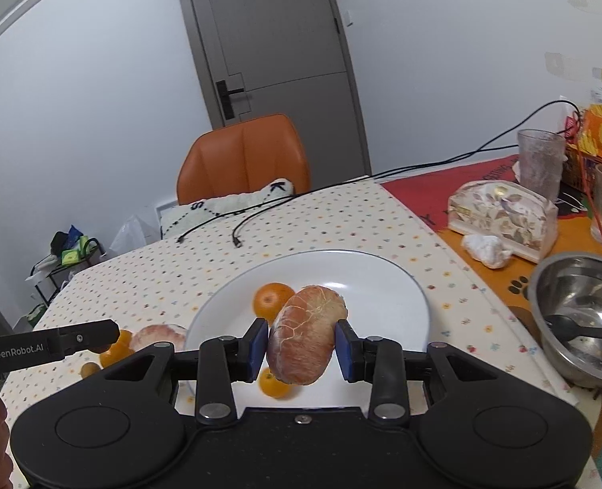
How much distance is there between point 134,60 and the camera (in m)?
1.30

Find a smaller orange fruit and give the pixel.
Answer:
(273, 383)

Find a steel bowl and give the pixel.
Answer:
(570, 310)

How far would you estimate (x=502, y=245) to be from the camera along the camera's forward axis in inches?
11.09

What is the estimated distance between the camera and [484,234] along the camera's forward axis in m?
0.32

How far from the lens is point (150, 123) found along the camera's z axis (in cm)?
149.2

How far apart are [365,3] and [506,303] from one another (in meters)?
1.51

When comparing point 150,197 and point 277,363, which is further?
point 150,197

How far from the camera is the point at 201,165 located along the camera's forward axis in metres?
0.96

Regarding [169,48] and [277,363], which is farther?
[169,48]

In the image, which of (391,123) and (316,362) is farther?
(391,123)

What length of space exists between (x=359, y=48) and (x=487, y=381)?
5.707 ft

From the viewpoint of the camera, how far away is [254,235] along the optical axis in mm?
490

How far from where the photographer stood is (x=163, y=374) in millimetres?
71

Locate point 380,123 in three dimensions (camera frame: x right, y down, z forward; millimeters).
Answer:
(430, -660, 1495)

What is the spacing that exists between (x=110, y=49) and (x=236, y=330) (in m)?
1.90

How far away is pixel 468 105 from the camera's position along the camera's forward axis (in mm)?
789

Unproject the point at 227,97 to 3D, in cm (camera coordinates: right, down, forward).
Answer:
(-41.7, -84.2, 151.9)

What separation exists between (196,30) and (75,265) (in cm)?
161.1
